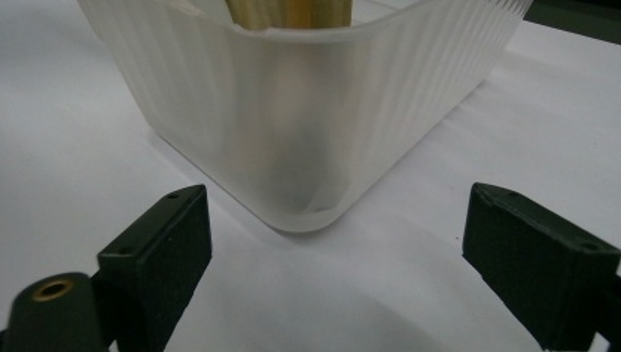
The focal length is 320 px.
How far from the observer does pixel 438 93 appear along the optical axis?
0.519 feet

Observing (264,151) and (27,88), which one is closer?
(264,151)

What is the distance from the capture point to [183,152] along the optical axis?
0.17 meters

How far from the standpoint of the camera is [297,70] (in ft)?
0.26

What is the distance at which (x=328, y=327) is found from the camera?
4.61 inches

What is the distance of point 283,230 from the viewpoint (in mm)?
138

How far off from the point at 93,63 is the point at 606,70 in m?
0.41

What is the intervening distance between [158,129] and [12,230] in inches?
2.96

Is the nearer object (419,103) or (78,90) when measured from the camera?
(419,103)

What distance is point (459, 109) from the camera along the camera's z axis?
218mm

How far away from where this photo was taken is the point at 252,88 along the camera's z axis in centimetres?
8.7

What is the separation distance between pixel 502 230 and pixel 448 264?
0.07 meters

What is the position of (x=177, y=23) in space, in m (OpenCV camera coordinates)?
(-0.037, -0.043, 0.090)

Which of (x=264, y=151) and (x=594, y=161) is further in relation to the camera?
(x=594, y=161)

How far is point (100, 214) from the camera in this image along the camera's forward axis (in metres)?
0.14

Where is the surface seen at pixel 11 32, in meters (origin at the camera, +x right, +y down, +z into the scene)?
(-0.235, -0.113, 0.253)

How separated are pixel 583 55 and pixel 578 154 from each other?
157 millimetres

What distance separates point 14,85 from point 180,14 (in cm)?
19.6

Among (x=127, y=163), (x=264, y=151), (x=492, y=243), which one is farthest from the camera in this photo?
(x=127, y=163)

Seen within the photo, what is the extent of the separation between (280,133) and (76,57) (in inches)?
8.90

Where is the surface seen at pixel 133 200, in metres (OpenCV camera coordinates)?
(-0.083, 0.012, 0.150)

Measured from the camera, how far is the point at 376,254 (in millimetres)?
139

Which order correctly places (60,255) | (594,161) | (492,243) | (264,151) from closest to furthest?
(492,243) → (264,151) → (60,255) → (594,161)
